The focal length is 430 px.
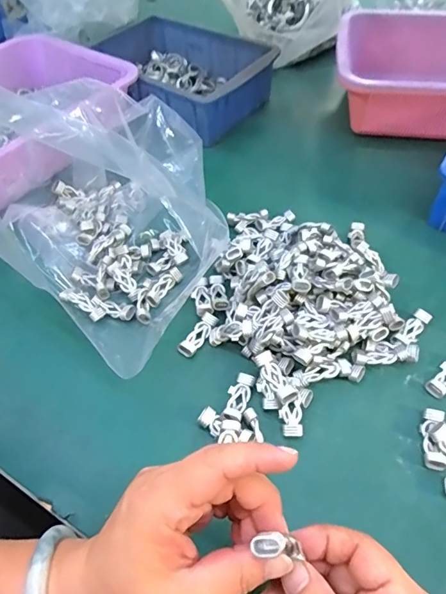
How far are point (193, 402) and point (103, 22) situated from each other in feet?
1.94

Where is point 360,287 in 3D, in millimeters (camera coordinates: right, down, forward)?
(117, -8, 368)

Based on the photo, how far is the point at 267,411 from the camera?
13.50 inches

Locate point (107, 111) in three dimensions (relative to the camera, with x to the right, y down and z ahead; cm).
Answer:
(-10.0, -16.0, 37.4)

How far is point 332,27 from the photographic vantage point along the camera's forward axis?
0.57 meters

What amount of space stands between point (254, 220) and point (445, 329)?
0.710 feet

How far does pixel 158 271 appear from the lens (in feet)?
1.42

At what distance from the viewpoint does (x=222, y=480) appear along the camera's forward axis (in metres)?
0.20

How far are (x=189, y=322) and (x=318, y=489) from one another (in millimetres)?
175

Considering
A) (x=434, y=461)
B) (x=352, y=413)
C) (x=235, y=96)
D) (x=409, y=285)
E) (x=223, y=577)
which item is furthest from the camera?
(x=235, y=96)

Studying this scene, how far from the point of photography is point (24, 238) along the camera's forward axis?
1.433ft

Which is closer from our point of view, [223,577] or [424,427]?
[223,577]

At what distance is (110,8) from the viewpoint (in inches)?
24.87

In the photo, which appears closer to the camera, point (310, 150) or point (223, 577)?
point (223, 577)

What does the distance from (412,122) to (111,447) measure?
514mm

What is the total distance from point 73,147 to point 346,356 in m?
0.28

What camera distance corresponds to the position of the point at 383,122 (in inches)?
21.63

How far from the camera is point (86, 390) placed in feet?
1.19

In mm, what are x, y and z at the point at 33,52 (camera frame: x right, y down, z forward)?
(-270, -349, 618)

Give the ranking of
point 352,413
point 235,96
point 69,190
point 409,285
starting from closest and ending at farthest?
point 352,413 → point 409,285 → point 69,190 → point 235,96

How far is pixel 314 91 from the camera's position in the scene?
2.155ft

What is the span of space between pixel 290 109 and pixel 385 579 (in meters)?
0.59

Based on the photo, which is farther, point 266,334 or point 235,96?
point 235,96
